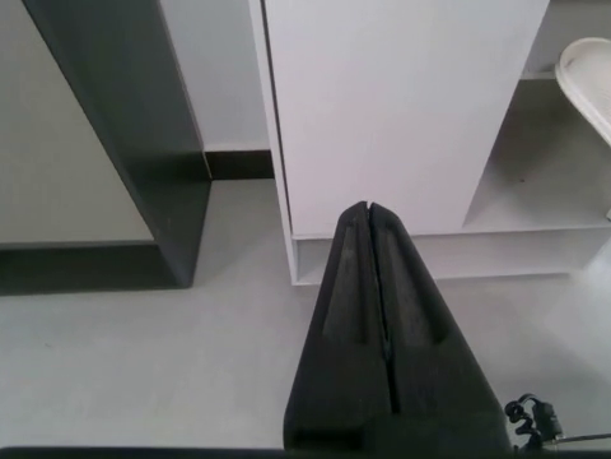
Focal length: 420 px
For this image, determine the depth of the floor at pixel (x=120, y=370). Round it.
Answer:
59 cm
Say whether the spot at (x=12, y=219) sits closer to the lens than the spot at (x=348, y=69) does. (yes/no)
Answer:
no
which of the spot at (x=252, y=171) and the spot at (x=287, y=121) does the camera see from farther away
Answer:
the spot at (x=252, y=171)
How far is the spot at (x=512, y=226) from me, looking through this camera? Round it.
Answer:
54 cm
